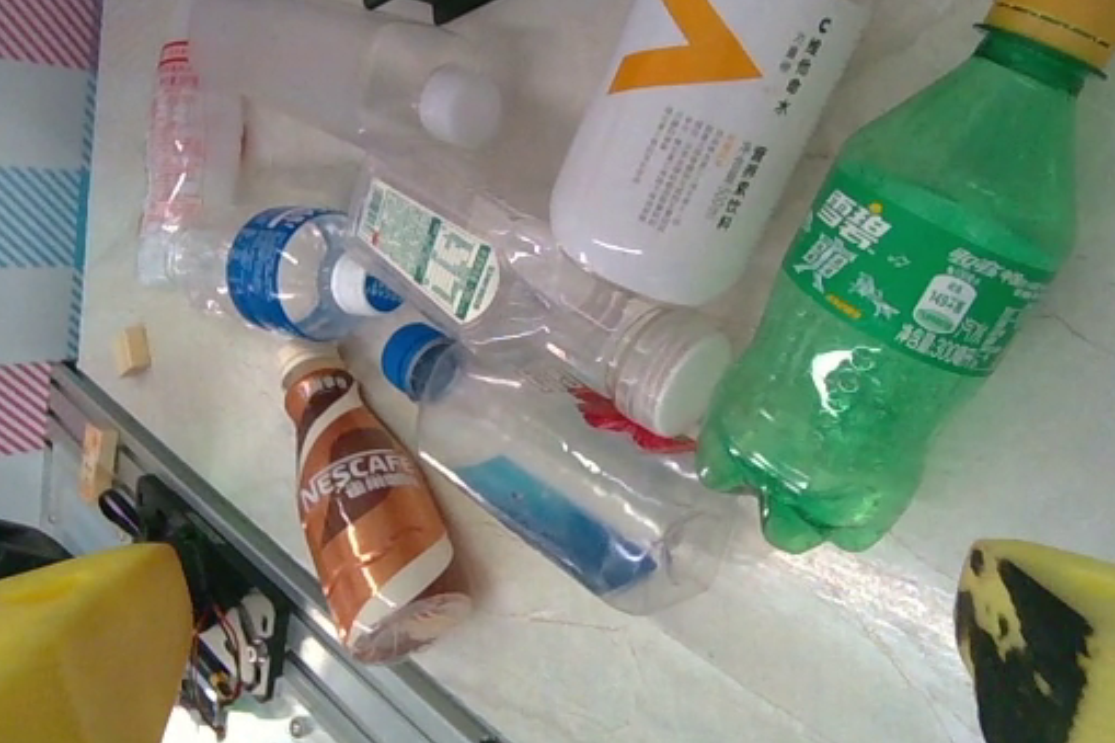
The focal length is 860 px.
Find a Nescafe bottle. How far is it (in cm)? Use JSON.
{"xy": [366, 513], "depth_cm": 37.1}
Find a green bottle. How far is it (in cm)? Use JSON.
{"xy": [897, 303], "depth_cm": 20.4}
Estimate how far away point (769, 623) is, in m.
0.295
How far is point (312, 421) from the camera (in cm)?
41.2
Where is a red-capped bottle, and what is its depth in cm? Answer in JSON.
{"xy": [196, 130], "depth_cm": 49.1}
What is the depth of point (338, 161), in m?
0.463
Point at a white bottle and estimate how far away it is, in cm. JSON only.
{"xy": [713, 108], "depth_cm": 23.6}
